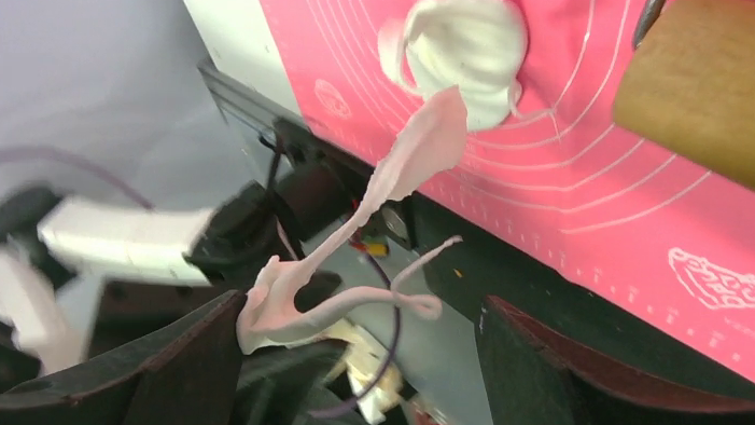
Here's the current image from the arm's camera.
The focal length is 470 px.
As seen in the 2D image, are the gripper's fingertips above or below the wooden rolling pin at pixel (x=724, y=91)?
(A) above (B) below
(B) below
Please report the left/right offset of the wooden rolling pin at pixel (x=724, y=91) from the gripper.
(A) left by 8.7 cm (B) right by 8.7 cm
(B) right by 8.7 cm
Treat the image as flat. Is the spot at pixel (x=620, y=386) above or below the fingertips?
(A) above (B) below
(B) below
